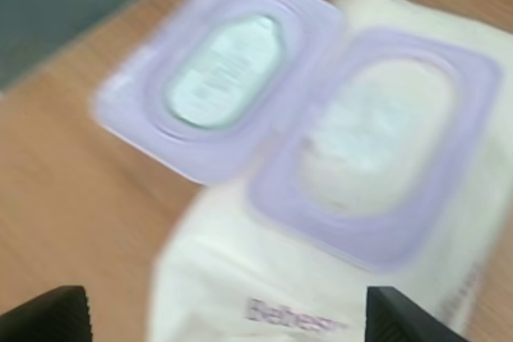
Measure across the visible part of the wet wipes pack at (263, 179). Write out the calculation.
Actual span ≈ 15.7 cm
Endpoints: (104, 124), (488, 258)
Span in pixels = √((488 - 104)² + (258 - 124)²) = 407 px
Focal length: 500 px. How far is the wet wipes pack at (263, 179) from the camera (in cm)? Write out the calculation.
Depth = focal length × actual span / span in pixels = 500 × 15.7 / 407 = 19.3 cm
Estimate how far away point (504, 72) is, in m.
0.203
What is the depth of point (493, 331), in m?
0.232
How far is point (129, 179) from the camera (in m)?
0.280
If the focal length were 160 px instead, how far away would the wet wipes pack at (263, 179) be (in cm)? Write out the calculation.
Depth = focal length × actual span / span in pixels = 160 × 15.7 / 407 = 6.2 cm
